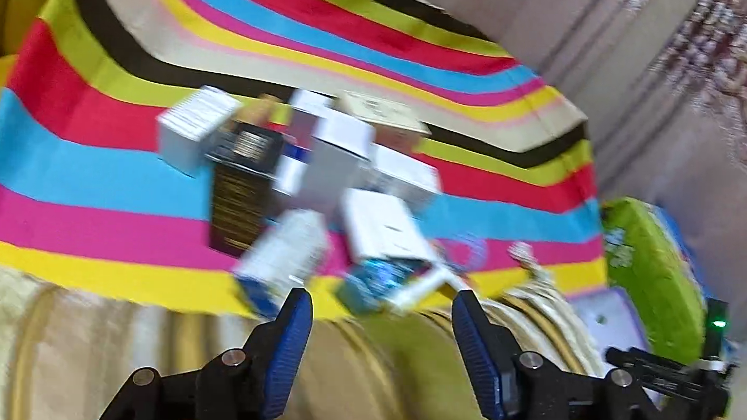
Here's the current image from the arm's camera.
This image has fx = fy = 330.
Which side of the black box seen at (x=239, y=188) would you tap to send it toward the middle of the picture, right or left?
left
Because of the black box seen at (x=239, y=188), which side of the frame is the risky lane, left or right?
left
